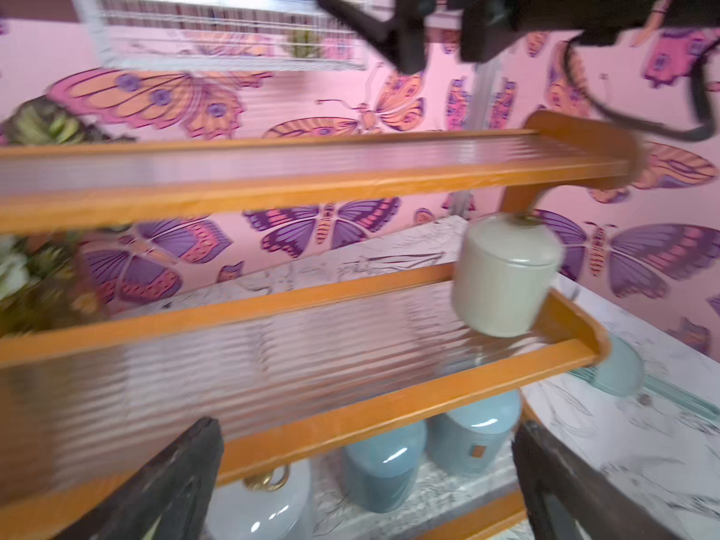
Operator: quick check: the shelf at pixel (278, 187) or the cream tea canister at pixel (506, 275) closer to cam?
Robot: the shelf
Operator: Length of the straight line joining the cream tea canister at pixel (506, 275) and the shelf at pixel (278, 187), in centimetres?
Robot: ~17.5 cm
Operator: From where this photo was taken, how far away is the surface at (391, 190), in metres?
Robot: ~0.155 m
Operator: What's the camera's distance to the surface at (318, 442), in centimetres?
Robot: ~18.4 cm
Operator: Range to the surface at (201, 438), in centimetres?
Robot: ~8.5 cm
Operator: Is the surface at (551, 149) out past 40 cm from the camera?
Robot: no
